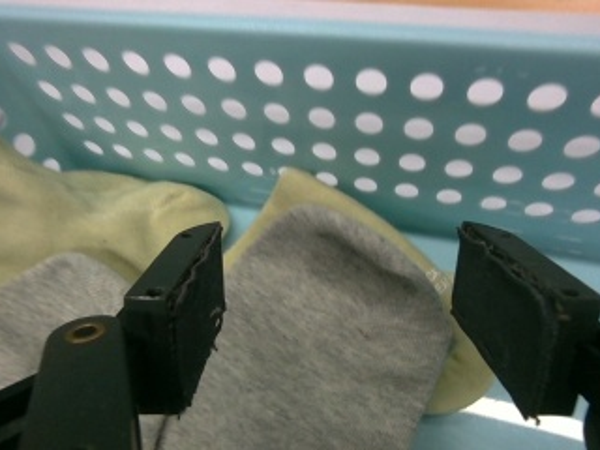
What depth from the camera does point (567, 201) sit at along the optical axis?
0.428 ft

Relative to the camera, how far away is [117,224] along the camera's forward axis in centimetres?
14.6

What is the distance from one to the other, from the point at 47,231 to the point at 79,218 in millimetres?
11

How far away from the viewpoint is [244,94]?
0.129 m

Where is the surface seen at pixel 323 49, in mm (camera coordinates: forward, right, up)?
(108, 6, 47)

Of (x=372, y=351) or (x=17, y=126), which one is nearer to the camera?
(x=372, y=351)

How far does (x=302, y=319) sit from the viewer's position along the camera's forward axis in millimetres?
126

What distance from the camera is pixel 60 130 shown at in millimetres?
171

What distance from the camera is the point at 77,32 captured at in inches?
4.95

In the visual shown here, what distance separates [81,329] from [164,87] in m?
0.094

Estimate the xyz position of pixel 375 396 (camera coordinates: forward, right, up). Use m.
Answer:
(0.109, 0.020, -0.046)

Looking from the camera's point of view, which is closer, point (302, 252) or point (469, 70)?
point (469, 70)

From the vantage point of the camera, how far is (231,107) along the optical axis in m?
0.135

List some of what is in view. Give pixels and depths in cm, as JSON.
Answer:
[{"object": "grey sock", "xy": [321, 310], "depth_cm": 12.7}]

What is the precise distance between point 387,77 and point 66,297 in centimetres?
11.9

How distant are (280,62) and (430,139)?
0.050 metres

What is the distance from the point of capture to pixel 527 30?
95 millimetres

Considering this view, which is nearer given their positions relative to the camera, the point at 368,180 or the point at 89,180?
the point at 368,180
